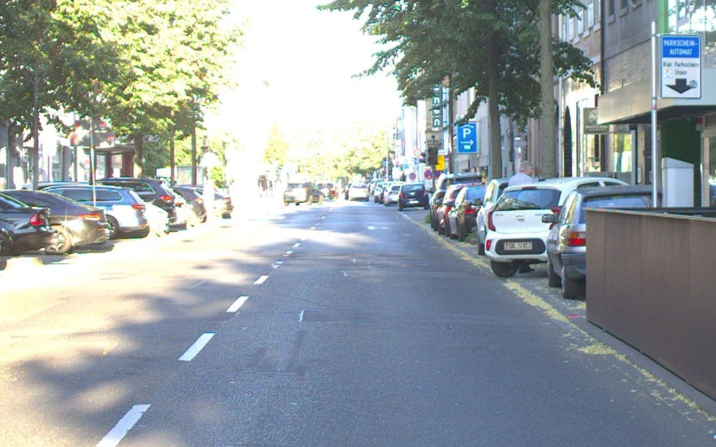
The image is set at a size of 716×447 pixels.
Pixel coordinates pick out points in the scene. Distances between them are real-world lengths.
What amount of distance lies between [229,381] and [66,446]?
335 cm

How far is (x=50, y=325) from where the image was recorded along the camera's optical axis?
67.6 ft

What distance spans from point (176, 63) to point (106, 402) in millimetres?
43737

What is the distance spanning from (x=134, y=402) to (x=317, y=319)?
7680mm

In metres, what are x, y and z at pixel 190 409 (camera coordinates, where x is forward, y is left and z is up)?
(12.61, 1.06, -1.17)

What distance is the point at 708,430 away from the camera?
12.3 meters

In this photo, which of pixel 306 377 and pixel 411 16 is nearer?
pixel 306 377

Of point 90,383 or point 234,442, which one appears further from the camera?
point 90,383

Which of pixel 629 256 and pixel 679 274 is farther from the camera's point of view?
pixel 629 256

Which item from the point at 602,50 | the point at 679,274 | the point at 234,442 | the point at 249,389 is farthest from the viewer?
the point at 602,50

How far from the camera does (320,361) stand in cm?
1589

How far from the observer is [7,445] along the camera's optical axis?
11148mm

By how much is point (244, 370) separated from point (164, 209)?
43479 mm

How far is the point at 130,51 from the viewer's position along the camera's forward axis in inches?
1815

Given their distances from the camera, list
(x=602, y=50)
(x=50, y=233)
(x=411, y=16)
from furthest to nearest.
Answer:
1. (x=602, y=50)
2. (x=411, y=16)
3. (x=50, y=233)

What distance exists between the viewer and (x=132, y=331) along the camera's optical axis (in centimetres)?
1907

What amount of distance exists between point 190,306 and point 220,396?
9.43m

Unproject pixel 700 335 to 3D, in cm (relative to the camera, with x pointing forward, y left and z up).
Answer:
(1487, -257, -84)

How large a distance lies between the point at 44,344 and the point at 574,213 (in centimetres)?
1062

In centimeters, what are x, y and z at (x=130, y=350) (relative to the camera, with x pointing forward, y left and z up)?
(1694, 194, -108)

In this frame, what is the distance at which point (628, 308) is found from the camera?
19.1 meters

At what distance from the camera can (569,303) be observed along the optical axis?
23.8m

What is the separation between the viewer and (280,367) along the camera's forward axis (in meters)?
15.3
